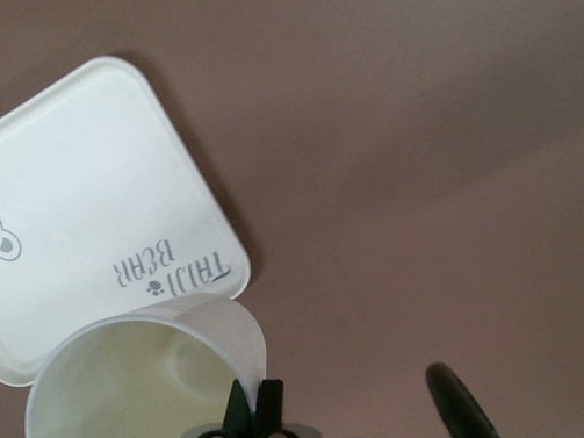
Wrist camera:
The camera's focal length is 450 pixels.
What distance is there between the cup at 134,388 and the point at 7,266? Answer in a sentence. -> The cup at 134,388 and the point at 7,266 are 314 millimetres apart.
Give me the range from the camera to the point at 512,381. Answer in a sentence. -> From the lens, the point at 512,381 is about 404 millimetres away.
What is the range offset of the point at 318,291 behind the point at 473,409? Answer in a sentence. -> The extra depth of the point at 318,291 over the point at 473,409 is 253 millimetres.
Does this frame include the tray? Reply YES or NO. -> YES
